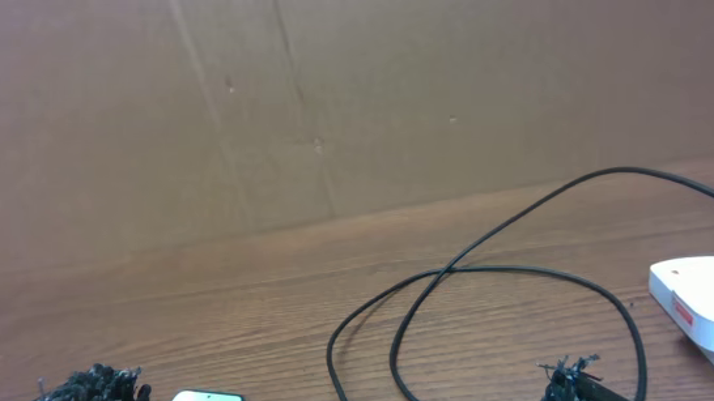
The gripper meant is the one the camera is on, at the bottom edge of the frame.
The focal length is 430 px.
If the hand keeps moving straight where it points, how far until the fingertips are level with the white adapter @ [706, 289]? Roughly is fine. ~16cm
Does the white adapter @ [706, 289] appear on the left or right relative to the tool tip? Right
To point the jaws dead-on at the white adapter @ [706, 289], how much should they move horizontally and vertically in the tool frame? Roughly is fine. Right 23cm / down 7cm
